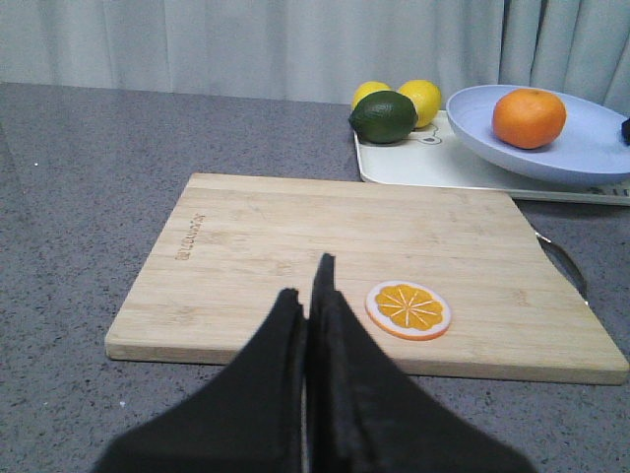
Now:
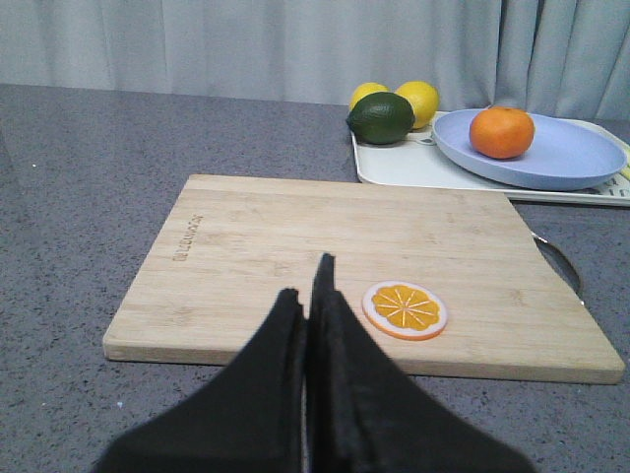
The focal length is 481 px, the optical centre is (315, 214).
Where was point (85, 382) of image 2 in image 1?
[87, 382]
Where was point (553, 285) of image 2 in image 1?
[557, 285]
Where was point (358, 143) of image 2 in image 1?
[361, 142]
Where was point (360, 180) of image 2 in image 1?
[363, 179]
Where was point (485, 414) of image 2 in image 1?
[489, 414]
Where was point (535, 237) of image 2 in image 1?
[538, 237]
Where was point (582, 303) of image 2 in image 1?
[586, 303]
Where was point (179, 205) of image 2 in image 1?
[181, 204]
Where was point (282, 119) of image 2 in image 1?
[283, 118]
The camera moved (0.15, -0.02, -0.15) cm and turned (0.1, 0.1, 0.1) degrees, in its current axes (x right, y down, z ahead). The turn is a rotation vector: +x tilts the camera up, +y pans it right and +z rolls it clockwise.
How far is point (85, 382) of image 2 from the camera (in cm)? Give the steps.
Same point in image 1: (87, 382)
Lens distortion: small
Without the rotation = (87, 382) rotated by (-0.1, -0.1, -0.1) degrees = (86, 383)
Shift in x = 86 - 85 = 1 px, too small to triangulate
Depth by eye ≈ 28.9 cm
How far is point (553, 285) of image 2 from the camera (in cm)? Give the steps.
Same point in image 1: (557, 285)
Lens distortion: small
Without the rotation = (557, 285) rotated by (-0.1, -0.1, -0.1) degrees = (556, 285)
Shift in x = 556 - 553 = 3 px, too small to triangulate
Depth by eye ≈ 37.5 cm
